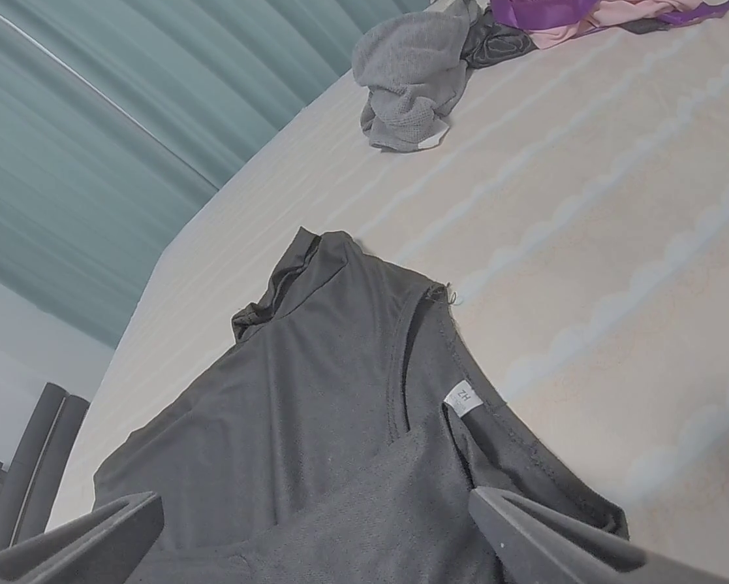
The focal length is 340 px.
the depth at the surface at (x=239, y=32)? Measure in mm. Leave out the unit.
1163
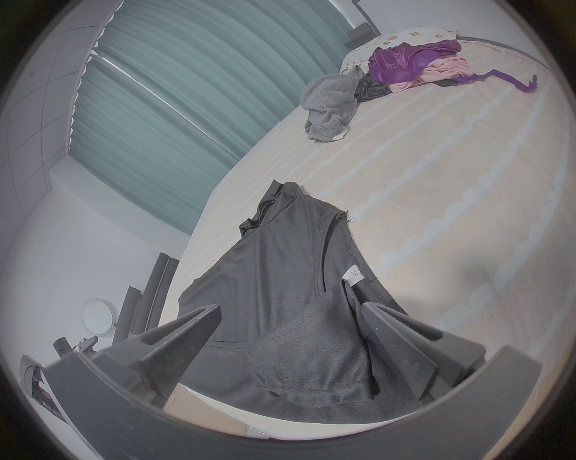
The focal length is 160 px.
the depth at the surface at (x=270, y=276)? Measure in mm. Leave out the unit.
235
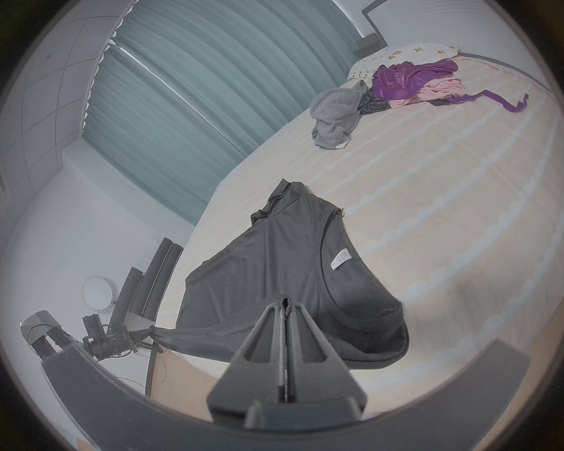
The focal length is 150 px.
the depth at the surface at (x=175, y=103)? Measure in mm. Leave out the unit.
1110
